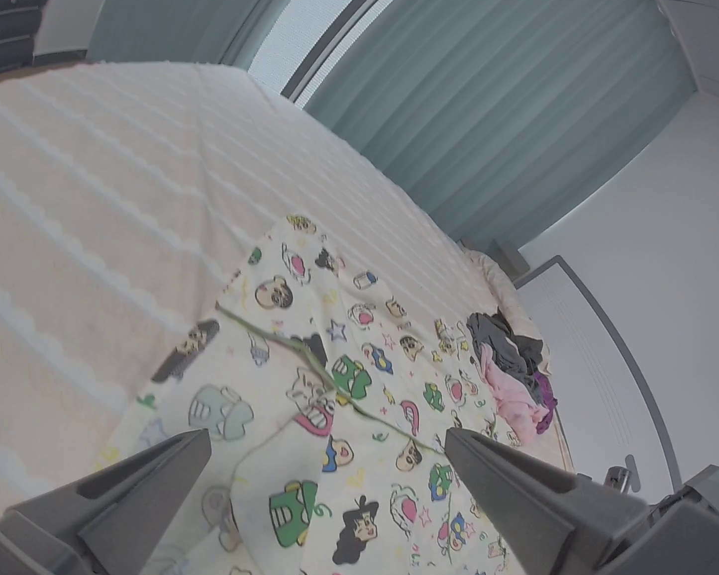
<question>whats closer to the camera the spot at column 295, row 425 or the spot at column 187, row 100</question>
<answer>the spot at column 295, row 425</answer>
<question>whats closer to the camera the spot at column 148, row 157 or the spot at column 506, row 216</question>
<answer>the spot at column 148, row 157</answer>
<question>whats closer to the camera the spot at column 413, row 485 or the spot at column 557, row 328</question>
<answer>the spot at column 413, row 485</answer>
